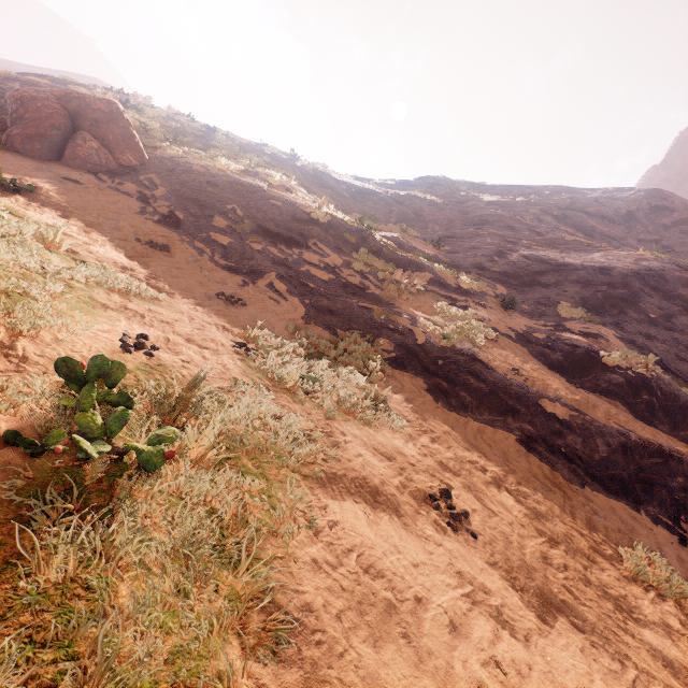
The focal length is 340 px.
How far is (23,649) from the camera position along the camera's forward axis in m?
1.20

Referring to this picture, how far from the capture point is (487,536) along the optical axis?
3469 millimetres

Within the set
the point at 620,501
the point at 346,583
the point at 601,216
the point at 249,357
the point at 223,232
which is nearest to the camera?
the point at 346,583

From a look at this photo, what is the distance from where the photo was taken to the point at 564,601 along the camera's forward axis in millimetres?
3084

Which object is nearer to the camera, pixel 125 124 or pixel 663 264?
pixel 125 124

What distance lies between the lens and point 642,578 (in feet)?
13.3

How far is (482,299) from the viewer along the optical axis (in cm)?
1216

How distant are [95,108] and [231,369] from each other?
41.4 ft

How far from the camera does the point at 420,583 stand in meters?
2.46

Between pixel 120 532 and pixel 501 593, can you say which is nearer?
pixel 120 532

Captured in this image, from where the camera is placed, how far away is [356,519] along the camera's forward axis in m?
2.77

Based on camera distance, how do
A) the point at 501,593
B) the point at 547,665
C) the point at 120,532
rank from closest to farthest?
the point at 120,532 < the point at 547,665 < the point at 501,593

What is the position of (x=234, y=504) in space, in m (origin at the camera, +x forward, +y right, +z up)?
(2.23, -0.71, -1.04)

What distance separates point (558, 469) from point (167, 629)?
6472 mm

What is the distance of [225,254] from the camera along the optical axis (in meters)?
9.46

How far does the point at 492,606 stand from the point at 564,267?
1623 cm

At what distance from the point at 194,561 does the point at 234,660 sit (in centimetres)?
45

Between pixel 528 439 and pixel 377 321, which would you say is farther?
pixel 377 321

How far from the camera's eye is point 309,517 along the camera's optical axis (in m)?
2.48

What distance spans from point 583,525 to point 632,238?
2880cm

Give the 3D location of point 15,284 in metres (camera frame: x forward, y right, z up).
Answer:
(3.53, -3.37, 0.61)

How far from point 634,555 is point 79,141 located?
16.2 metres

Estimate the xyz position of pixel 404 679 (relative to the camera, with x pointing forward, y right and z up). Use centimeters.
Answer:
(175, 31, -171)
